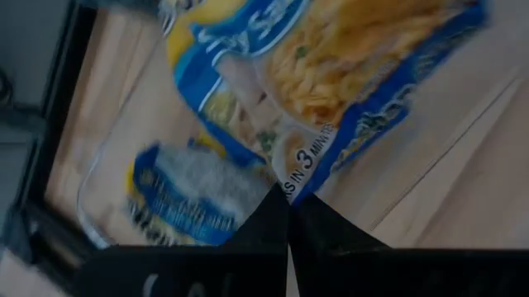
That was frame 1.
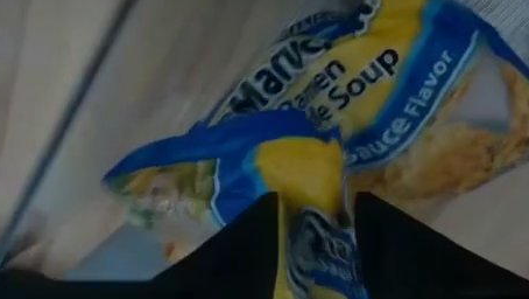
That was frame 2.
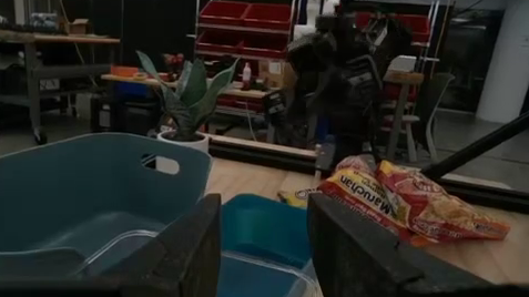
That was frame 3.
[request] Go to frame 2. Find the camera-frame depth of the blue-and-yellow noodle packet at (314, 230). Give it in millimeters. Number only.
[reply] 104
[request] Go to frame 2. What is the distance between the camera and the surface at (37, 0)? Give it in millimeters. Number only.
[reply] 196
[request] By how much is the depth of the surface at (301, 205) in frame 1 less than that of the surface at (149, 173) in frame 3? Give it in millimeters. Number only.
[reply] 398
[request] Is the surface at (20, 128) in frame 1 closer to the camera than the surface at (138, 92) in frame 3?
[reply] yep
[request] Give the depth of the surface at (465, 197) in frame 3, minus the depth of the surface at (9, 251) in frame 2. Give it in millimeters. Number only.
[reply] 432
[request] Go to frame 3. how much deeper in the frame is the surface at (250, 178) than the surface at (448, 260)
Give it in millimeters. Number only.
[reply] 198
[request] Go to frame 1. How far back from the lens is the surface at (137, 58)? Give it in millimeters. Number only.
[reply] 272
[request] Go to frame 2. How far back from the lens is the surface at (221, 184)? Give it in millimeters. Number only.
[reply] 117
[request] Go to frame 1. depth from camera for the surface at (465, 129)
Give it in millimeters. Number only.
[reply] 195
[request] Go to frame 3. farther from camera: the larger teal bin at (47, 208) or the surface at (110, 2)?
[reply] surface at (110, 2)
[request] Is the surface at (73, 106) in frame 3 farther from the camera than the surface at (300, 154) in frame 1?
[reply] yep
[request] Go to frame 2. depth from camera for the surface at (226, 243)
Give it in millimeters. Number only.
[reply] 73
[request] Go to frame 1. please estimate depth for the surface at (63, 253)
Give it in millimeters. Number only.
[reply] 299
